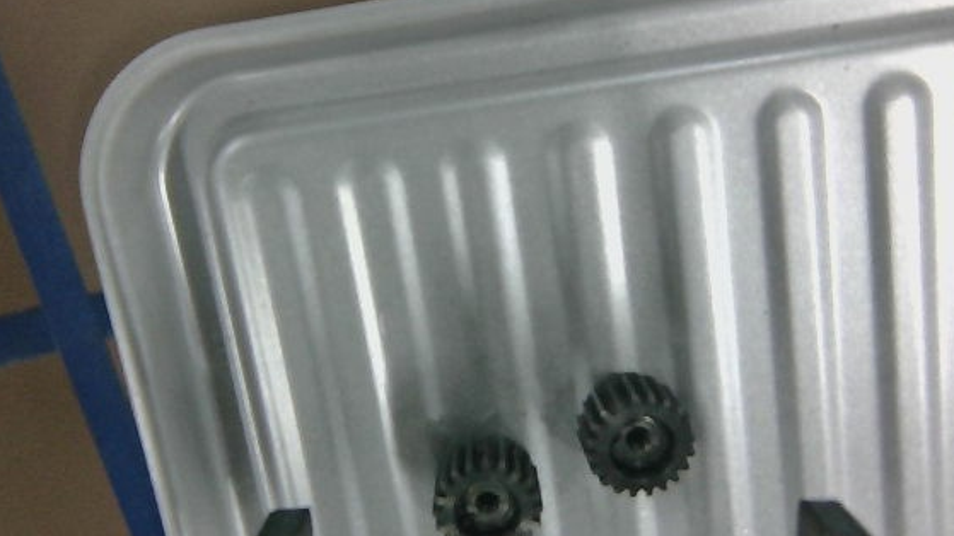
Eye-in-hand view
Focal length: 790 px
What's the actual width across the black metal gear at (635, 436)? It's about 20 mm across.
